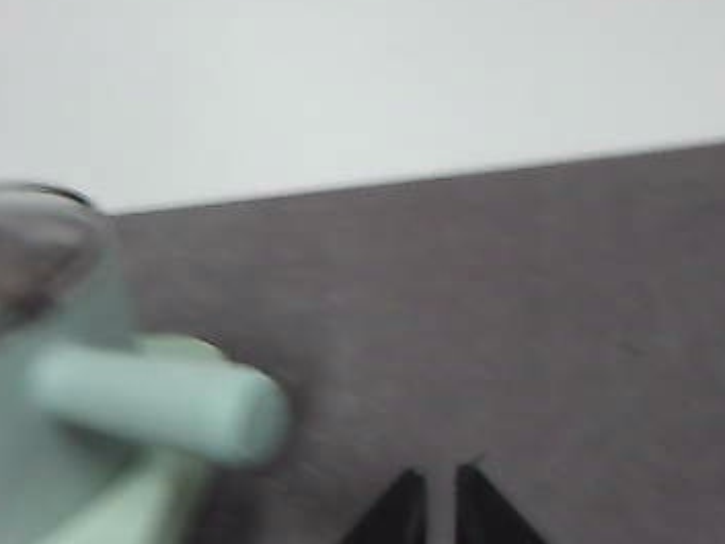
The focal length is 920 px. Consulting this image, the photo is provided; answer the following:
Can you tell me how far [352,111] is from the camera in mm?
735

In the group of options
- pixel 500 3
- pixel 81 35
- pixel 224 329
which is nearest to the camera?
pixel 224 329

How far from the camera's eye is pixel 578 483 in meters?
0.397

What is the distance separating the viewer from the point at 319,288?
0.604 m

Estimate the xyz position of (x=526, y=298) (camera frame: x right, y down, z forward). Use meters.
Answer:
(0.098, 0.016, 0.547)

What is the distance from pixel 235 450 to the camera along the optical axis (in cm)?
28.6

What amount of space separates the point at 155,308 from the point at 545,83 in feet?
1.101

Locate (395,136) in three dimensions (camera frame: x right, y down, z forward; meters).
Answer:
(0.026, -0.109, 0.740)

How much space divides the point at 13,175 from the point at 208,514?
1.539 ft

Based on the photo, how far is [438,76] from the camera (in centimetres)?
71.4

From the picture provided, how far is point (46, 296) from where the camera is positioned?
1.060 ft

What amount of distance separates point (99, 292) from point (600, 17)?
471mm

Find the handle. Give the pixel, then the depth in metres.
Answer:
(155, 397), 0.300 metres

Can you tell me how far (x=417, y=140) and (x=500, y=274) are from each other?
19.8 cm

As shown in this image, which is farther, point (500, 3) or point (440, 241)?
point (500, 3)

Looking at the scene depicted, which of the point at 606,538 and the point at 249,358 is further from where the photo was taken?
the point at 249,358

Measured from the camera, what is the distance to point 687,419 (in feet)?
1.381

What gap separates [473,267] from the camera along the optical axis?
0.594 m
